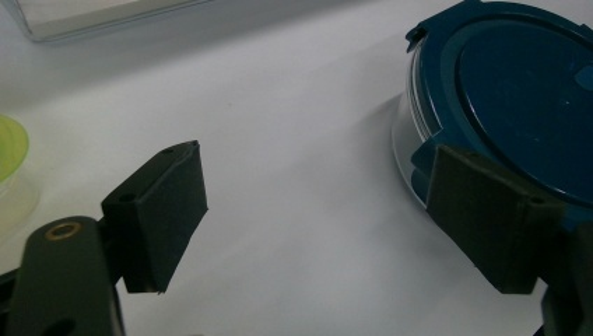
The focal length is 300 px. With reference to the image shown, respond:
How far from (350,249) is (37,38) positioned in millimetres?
233

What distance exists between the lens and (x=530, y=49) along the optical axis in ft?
0.538

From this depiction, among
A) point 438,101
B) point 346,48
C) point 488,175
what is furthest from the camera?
point 346,48

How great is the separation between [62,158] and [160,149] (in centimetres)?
5.0

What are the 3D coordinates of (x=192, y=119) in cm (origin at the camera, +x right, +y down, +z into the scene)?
(-6.5, -3.0, 18.9)

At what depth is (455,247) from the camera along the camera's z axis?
0.184 m

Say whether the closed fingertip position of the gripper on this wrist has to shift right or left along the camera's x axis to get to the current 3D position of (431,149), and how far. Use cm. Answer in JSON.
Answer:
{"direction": "right", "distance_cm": 5.5}

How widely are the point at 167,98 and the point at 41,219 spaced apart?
9.3cm

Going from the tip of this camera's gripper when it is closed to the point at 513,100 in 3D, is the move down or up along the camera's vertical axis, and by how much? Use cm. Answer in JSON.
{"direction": "up", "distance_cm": 2.8}

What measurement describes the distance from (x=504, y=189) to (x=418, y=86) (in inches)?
3.22

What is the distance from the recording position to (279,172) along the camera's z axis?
18.4 centimetres

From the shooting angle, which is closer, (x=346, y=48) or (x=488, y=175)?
(x=488, y=175)

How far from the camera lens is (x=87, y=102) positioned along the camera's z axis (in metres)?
0.181

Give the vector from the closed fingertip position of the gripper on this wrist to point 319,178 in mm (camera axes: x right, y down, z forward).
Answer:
(9, 11, 80)

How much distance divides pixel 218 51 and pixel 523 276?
0.695 feet

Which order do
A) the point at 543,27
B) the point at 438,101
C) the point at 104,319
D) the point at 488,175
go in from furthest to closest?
the point at 543,27 > the point at 438,101 > the point at 488,175 > the point at 104,319

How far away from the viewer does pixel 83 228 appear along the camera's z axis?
0.069m

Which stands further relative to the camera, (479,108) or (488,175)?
(479,108)

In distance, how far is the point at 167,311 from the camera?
0.468ft

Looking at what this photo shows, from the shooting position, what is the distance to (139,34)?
21.0cm

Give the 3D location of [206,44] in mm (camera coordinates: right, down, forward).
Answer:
(-65, -89, 217)

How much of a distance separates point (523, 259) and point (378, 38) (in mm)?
222

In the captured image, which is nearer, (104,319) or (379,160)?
(104,319)

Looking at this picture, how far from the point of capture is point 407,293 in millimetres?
167

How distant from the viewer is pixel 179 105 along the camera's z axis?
192mm

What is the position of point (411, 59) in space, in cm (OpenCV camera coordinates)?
(6.0, -5.7, 15.8)

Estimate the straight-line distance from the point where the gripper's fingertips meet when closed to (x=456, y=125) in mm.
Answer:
73
